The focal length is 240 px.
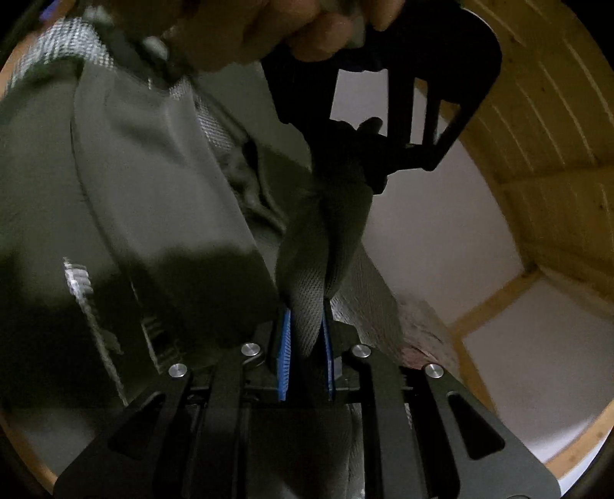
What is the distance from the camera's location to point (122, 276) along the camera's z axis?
0.14 m

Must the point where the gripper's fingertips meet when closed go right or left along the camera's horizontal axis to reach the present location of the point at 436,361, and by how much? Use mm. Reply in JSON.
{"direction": "right", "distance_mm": 449}

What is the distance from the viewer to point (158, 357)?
0.14 meters

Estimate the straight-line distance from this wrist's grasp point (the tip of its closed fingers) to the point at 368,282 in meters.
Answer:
0.77

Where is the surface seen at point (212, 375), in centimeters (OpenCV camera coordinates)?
(-3.2, 4.2, 6.7)

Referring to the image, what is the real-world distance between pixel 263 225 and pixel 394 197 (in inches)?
39.68

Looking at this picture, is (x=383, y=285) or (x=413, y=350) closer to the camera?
(x=413, y=350)

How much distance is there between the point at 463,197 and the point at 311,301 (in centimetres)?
133.3

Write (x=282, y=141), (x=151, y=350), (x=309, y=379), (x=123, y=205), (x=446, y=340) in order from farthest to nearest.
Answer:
(x=446, y=340), (x=282, y=141), (x=123, y=205), (x=151, y=350), (x=309, y=379)

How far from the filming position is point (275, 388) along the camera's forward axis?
68 mm

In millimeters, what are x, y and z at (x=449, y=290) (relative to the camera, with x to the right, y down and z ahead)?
(831, 235, 1179)

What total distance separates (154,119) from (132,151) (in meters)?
0.10

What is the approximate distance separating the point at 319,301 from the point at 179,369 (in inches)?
2.71

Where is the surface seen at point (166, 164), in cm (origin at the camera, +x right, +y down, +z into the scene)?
(-17.6, -10.7, 24.6)

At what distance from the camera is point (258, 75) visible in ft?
2.16

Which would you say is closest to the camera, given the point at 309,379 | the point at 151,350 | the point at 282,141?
the point at 309,379

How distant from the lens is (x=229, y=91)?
0.54 metres

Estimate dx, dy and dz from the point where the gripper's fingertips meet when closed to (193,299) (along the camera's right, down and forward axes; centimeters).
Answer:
(-10.3, 0.8, 6.4)

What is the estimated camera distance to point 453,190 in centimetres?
108.7

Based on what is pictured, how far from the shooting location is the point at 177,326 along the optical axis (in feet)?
0.55

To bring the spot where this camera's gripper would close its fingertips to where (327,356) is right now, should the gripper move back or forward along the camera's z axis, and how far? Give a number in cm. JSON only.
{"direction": "back", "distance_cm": 4.7}

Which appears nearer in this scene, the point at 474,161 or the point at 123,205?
the point at 123,205

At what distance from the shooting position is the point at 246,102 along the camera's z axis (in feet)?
1.85

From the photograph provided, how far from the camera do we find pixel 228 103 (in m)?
0.53

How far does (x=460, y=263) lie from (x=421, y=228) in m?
0.31

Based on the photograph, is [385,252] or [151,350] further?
[385,252]

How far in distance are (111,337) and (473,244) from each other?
146.4 cm
